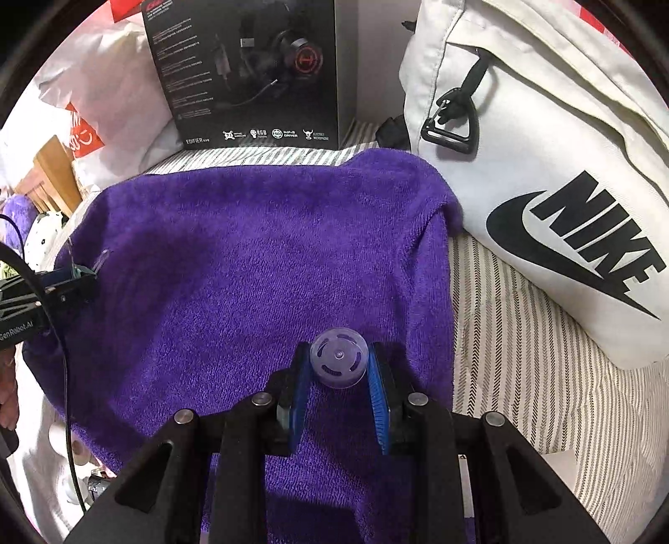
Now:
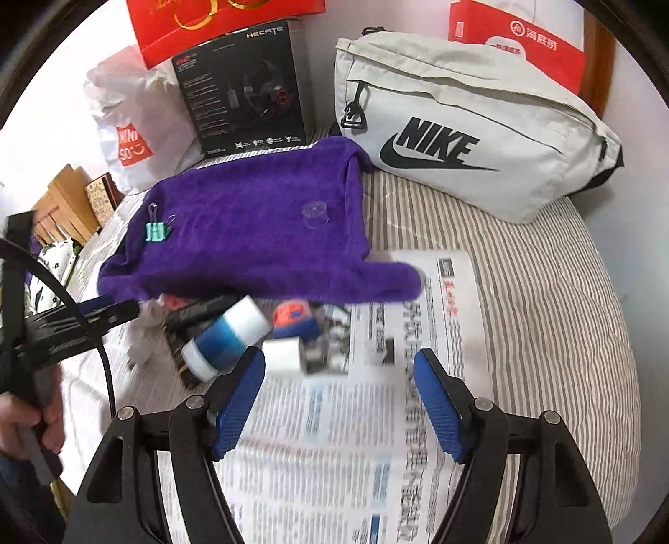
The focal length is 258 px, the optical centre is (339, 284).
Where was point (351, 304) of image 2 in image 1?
out of view
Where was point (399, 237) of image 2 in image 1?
hidden
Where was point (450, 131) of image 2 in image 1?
[638, 231]
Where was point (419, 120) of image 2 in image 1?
[595, 184]
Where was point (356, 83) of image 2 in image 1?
[472, 52]
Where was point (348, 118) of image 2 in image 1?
[439, 122]
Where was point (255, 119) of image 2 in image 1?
[256, 95]
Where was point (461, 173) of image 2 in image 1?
[614, 304]
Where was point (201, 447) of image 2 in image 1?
on the gripper
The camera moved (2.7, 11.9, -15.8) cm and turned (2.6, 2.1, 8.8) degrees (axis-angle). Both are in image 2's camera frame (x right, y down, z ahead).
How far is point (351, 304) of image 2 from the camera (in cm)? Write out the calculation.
In image 1: out of view, so can't triangulate
Estimated depth: about 22.5 cm
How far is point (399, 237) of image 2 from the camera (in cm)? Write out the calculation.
In image 1: hidden, so can't triangulate
Estimated depth: about 26.5 cm
